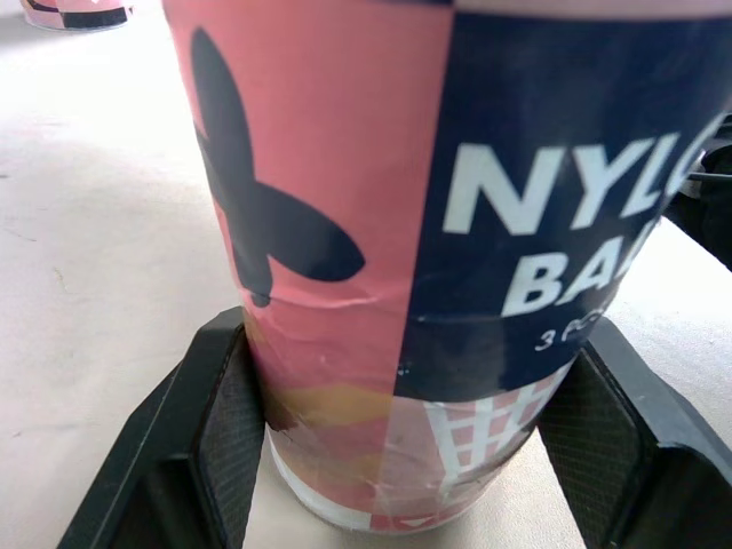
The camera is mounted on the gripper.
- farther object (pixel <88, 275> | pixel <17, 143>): pixel <17, 143>
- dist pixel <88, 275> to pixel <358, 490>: 11 cm
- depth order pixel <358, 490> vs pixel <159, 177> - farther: pixel <159, 177>
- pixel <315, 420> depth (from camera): 7 cm
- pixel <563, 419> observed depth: 7 cm
